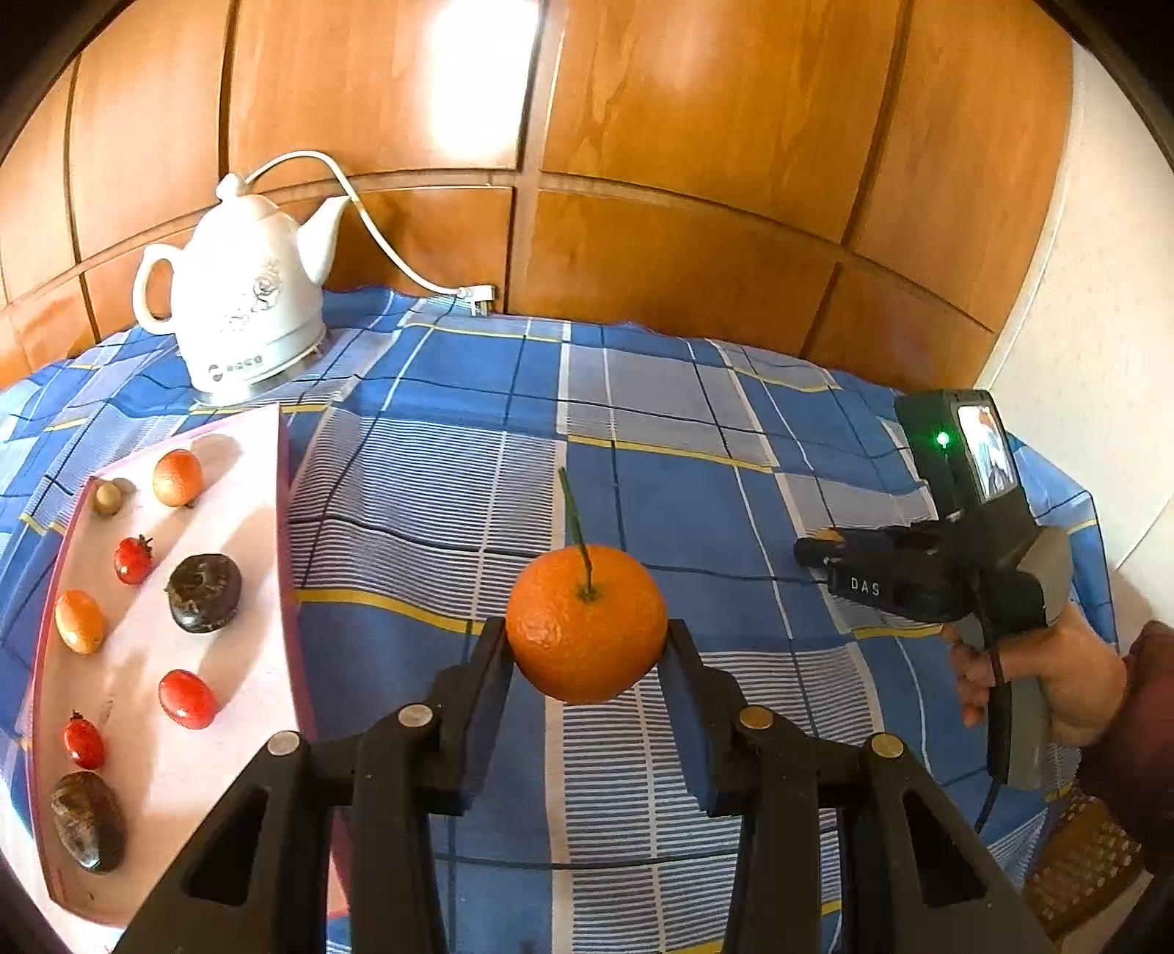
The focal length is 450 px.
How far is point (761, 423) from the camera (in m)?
0.39
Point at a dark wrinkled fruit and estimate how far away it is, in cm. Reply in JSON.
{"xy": [205, 584], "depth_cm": 16.1}
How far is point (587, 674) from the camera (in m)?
0.10
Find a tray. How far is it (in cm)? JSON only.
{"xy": [226, 518], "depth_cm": 21.6}
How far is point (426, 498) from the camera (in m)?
0.26
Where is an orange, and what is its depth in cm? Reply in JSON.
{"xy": [580, 643], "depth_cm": 9.8}
